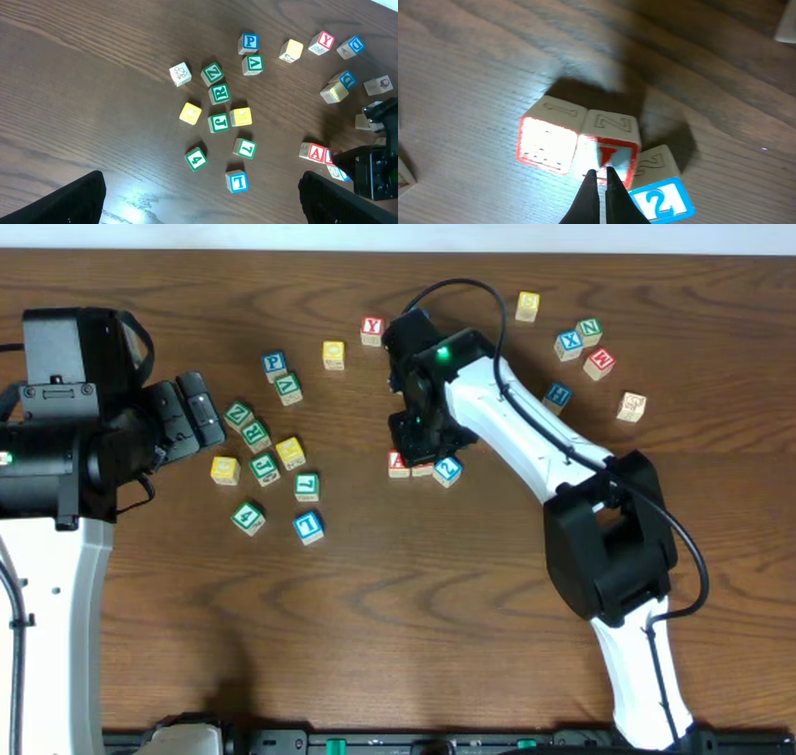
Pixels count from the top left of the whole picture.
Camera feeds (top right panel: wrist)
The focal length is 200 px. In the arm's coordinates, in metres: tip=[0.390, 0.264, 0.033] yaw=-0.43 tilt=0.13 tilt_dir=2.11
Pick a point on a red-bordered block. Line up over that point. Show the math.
Red-bordered block: pixel (609, 146)
Where the gripper would land: (601, 142)
Gap right in the picture ≈ 0.006 m
Gap up in the picture ≈ 0.015 m
Picture right, in the arm's axes = (cos(yaw), sin(yaw)) = (cos(-0.43), sin(-0.43)) = (0.909, -0.417)
Picture up, in the arm's axes = (-sin(yaw), cos(yaw)) = (0.417, 0.909)
Move = gap right × picture right + gap up × picture up = 0.006 × (0.909, -0.417) + 0.015 × (0.417, 0.909) = (0.012, 0.011) m
Target = tip + move = (0.390, 0.264) + (0.012, 0.011) = (0.402, 0.275) m
Distance to move = √(0.012² + 0.011²) = 0.016 m
Lined up before moving (within 0.02 m)? 0.016 < 0.02, so yes
